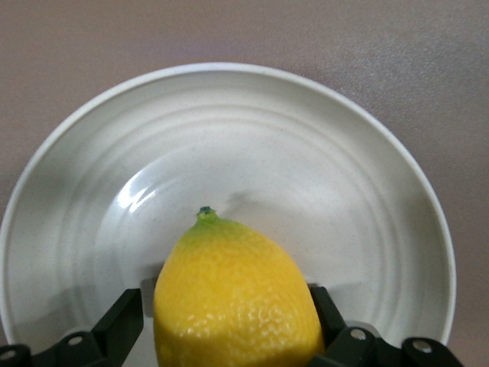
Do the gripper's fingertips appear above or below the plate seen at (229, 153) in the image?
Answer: below
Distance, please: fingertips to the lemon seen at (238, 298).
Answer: about 67 millimetres
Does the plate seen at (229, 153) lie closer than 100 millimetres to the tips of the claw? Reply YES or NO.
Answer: YES
